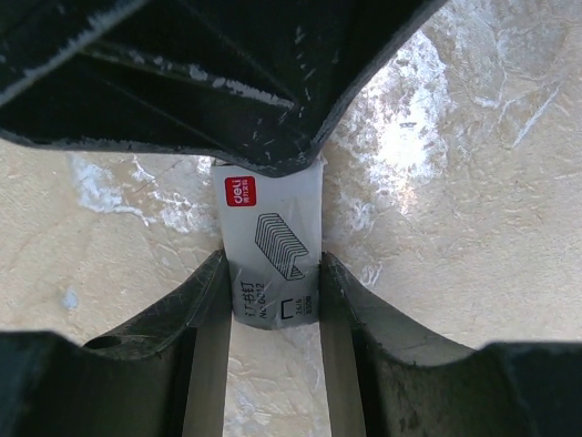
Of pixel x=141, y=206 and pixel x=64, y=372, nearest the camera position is pixel x=64, y=372.
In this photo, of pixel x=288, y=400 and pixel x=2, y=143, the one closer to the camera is pixel x=2, y=143.
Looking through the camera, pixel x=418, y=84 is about 12.9 centimetres away.
